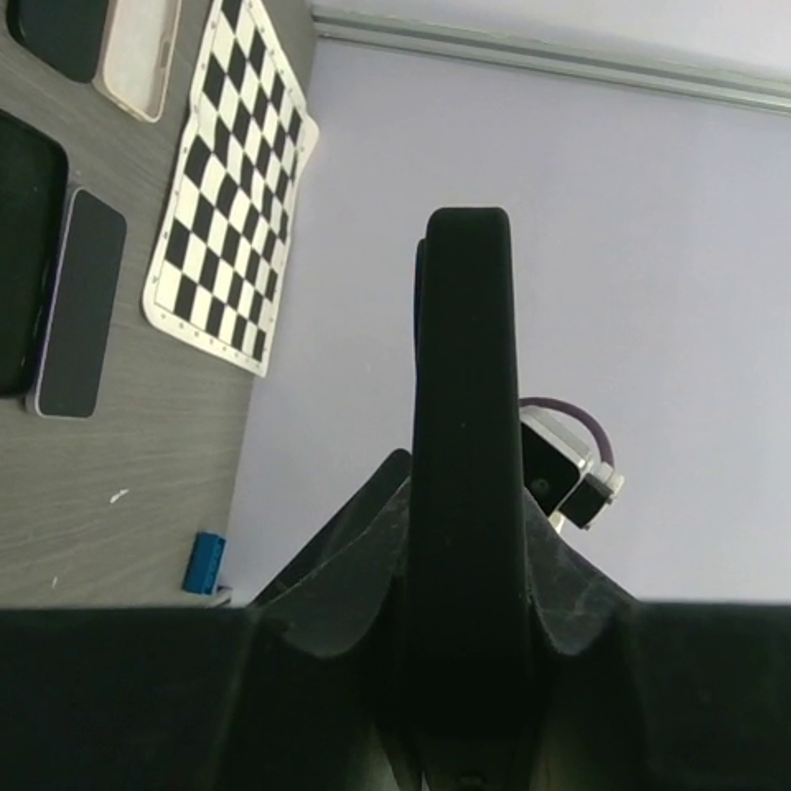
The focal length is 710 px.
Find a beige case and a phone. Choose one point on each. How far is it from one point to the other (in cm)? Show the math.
Beige case: at (121, 61), depth ≈ 46.7 cm
Phone: at (96, 226), depth ≈ 46.8 cm
Offset in the image plane ≈ 11.1 cm
Depth offset = 46.8 - 46.7 = 0.1 cm
Distance = √(offset in the image plane² + depth offset²) = √(11.1² + 0.1²) = 11.1 cm
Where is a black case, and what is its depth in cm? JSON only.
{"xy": [68, 45], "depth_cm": 41.2}
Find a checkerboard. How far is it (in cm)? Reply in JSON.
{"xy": [213, 287], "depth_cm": 68.9}
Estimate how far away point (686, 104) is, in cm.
90.5
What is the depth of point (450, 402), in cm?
9.3
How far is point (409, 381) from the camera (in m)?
0.904
